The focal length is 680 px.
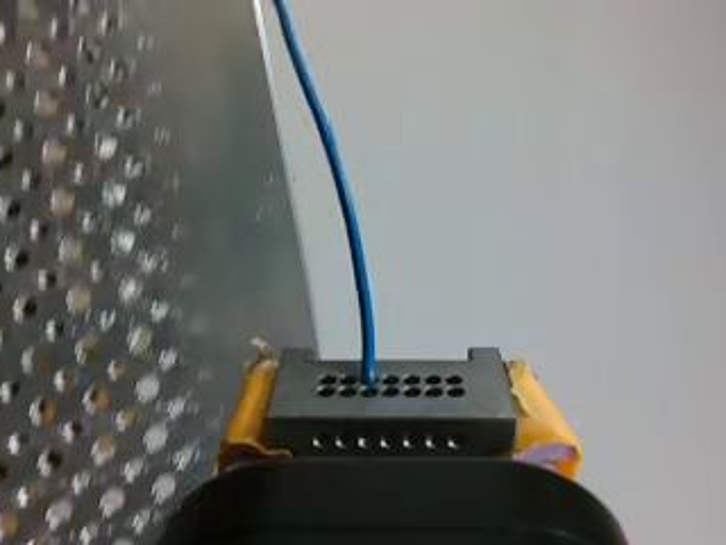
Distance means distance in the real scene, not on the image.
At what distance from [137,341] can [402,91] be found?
0.539 ft

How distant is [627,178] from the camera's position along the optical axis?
34.6cm

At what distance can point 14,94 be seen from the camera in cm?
28.3

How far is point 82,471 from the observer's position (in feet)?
0.891

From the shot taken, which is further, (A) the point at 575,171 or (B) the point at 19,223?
(A) the point at 575,171

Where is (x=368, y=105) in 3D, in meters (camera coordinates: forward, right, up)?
(0.319, 0.003, 0.077)

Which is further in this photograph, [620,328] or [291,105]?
[620,328]

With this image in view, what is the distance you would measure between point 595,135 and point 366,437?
28.4cm

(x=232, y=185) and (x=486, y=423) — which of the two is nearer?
(x=486, y=423)

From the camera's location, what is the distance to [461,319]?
323mm

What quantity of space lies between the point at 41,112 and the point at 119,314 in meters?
0.088

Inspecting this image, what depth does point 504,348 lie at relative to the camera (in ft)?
1.073

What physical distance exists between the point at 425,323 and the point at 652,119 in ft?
0.527

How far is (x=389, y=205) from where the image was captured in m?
0.318

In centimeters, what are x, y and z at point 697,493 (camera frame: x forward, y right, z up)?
(34.7, 17.2, -11.4)

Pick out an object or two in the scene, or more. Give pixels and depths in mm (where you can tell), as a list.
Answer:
- flat black rectangular connector (393, 398): 107 mm
- blue cable (350, 228)

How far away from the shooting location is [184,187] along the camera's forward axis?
29.2 centimetres

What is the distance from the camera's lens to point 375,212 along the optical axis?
0.316m
